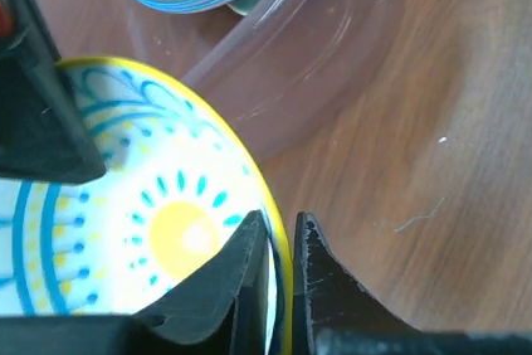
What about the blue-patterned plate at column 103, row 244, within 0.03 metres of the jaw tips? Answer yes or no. No
